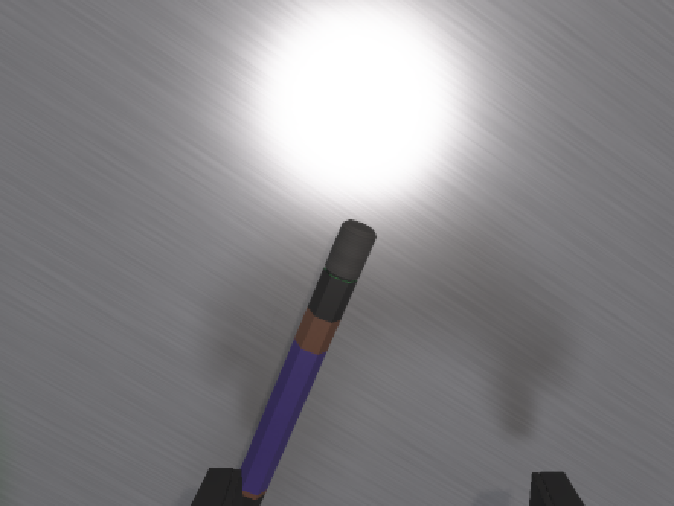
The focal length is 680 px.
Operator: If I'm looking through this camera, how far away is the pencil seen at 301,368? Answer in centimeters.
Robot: It's roughly 16.9 centimetres from the lens.
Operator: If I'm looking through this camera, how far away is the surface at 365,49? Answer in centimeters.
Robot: It's roughly 15.3 centimetres from the lens.
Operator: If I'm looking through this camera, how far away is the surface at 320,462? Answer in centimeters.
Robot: It's roughly 18.7 centimetres from the lens.
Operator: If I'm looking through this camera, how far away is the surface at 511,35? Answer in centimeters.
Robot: It's roughly 15.0 centimetres from the lens.
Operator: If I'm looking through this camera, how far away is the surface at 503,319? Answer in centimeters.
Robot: It's roughly 17.1 centimetres from the lens.
